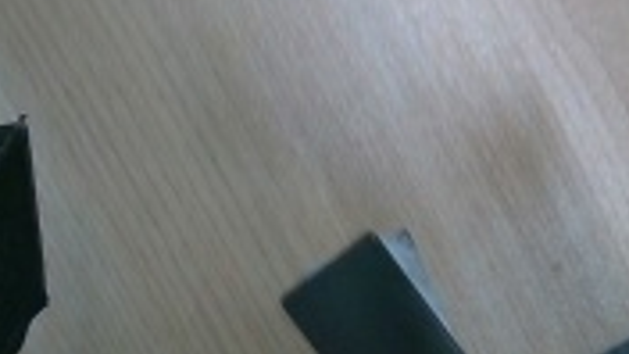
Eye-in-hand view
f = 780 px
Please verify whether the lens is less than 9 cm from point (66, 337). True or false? False
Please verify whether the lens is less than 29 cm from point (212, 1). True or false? True
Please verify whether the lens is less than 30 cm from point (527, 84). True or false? True
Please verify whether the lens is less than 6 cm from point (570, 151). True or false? False
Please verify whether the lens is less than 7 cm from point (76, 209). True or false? False
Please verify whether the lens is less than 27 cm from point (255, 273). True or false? True
